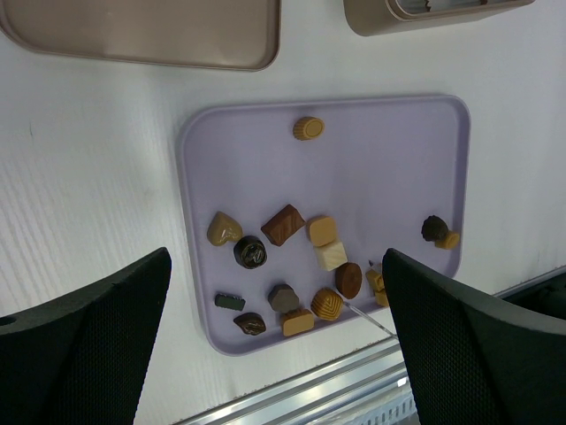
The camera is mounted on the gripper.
Prompt: Still short of the tray at (386, 167) after the jaws advance 30 centimetres straight ahead?
Response: no

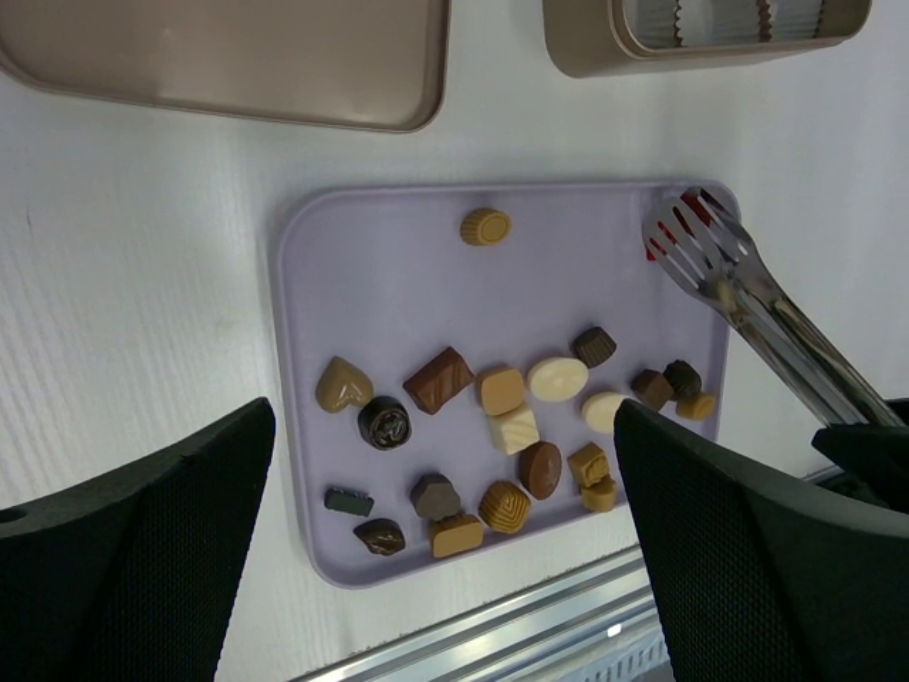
Prompt: Still short of the tray at (379, 284) after the jaws advance 25 centimetres straight ahead?
Response: no

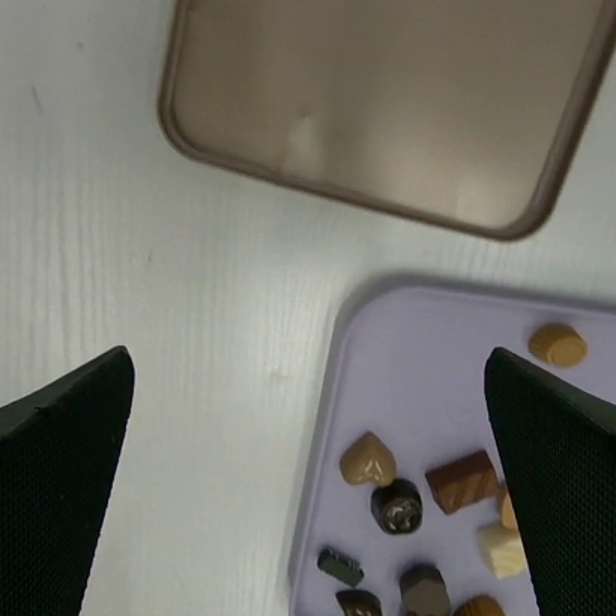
Prompt: Still short of the chocolate at (395, 504) after the jaws advance 2 centimetres straight ahead?
Response: yes

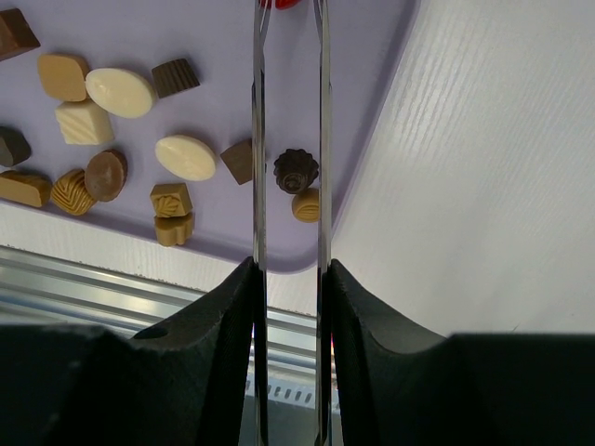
Prompt: Still short of the chocolate at (296, 167) after the jaws advance 18 centimetres straight ahead?
Response: no

